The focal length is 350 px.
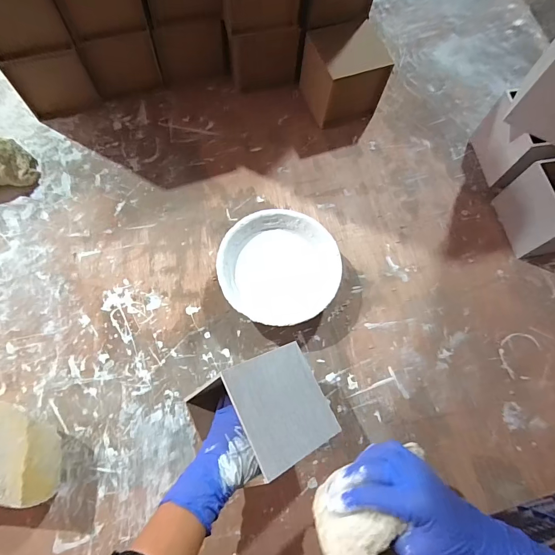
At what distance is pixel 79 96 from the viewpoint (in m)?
0.598

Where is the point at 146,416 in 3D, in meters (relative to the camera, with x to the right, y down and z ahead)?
(-0.175, 0.185, 0.471)

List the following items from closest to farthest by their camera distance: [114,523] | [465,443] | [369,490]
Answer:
1. [369,490]
2. [114,523]
3. [465,443]

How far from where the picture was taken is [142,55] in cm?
60.8

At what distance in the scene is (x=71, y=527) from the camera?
42.3cm

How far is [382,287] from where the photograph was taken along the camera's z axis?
55.5 centimetres

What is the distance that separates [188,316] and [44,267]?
23.0 centimetres

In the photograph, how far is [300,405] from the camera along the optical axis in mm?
380

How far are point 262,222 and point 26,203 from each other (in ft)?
1.255

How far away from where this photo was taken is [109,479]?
0.443 m

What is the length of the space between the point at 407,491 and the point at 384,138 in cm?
58.2

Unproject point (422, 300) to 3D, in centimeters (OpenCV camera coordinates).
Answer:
(22.6, 3.6, 55.1)

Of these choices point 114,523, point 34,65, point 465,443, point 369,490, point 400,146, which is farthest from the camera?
point 400,146

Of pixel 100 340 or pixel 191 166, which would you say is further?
pixel 191 166

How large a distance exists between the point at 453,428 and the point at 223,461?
32.1 cm

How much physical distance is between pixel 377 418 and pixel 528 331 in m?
0.273

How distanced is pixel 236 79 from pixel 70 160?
32.7 cm

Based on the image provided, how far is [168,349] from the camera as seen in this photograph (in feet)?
1.653

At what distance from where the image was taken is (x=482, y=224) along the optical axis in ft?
1.990

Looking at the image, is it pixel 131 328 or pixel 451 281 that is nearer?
pixel 131 328

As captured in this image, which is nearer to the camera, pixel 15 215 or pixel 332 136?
pixel 15 215

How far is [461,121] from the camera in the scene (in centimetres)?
68.1

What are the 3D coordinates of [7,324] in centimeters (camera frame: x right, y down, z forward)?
(-38.1, 6.6, 49.8)
